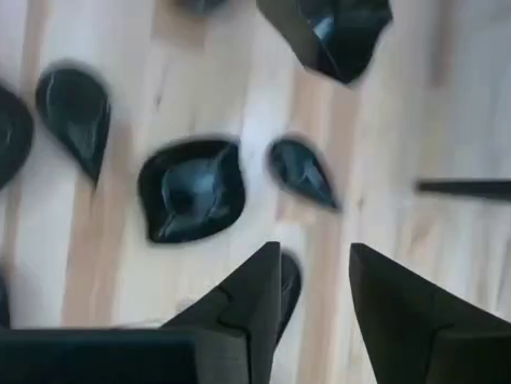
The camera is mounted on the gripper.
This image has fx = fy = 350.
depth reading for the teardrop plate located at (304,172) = 0.35 m
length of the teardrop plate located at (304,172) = 0.09 m
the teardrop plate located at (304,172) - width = 0.04 m
